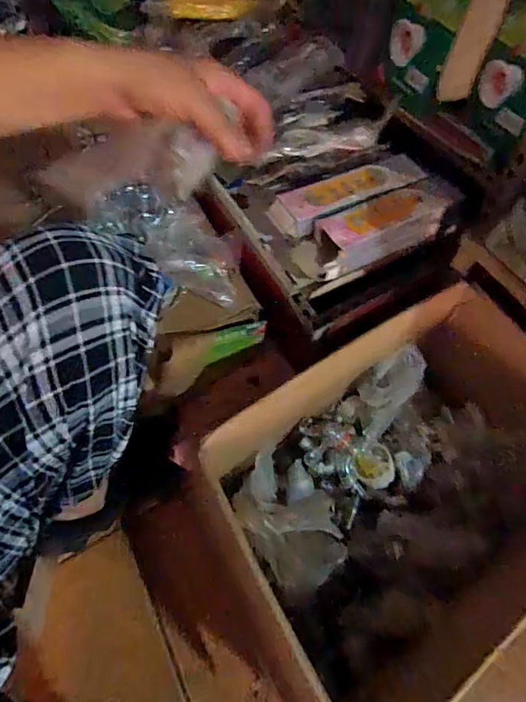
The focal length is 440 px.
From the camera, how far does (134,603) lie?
62.8 centimetres

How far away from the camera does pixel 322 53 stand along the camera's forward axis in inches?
22.85

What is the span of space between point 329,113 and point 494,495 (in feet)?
1.89

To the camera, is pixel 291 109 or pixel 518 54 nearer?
pixel 518 54

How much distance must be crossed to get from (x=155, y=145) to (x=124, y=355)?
16.7 cm

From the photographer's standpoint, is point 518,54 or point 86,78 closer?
point 86,78

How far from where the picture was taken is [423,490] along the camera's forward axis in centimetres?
63.2

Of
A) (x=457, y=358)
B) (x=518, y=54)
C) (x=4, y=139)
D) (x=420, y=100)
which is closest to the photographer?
(x=4, y=139)

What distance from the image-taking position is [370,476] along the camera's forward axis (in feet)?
2.04

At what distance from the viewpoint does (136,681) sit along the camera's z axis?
57.3 centimetres

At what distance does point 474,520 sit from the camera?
59.5 cm

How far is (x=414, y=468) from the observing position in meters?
0.61

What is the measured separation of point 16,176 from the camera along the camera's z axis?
13.48 inches

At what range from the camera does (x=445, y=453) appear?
25.46 inches

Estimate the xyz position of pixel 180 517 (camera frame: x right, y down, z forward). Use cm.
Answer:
(-12.1, 24.2, 68.7)

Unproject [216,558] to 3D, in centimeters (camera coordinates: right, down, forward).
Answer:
(-6.3, 28.6, 65.5)

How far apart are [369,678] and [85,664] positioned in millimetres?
338

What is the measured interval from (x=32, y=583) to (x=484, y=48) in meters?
0.91

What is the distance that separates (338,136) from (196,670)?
0.71 meters

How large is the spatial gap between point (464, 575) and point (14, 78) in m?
0.68

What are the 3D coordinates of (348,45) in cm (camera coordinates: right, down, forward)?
(12.2, -43.8, 57.8)

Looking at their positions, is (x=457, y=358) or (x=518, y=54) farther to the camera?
(x=457, y=358)

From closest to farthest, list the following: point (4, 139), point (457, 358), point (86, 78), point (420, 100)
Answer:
point (86, 78) → point (4, 139) → point (420, 100) → point (457, 358)
